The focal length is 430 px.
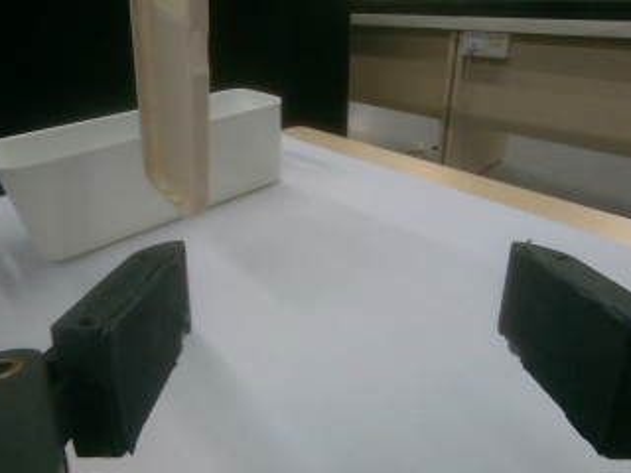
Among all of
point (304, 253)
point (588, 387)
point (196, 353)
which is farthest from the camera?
point (304, 253)

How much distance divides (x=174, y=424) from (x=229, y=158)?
0.279 metres

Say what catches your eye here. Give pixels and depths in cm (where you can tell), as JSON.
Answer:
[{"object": "tray", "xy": [135, 178]}, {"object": "case", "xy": [170, 97], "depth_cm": 24.8}]

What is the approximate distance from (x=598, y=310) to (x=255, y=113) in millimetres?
407

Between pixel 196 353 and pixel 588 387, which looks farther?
pixel 196 353

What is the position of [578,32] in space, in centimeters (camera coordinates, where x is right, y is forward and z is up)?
(84.0, 137.6, 65.2)

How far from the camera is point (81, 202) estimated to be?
14.15 inches

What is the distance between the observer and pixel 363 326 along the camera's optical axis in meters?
0.295

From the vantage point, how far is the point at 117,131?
0.440m

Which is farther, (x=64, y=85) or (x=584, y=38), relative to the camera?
(x=584, y=38)

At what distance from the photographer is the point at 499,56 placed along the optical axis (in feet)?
5.083

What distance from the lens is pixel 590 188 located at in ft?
6.527

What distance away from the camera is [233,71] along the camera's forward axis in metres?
1.147

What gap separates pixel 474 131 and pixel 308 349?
187.1 cm

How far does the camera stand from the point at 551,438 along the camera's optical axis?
22.0cm

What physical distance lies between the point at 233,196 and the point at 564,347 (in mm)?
416

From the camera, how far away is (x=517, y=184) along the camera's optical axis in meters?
2.053

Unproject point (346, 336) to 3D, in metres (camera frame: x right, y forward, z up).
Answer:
(0.020, 0.287, -0.067)
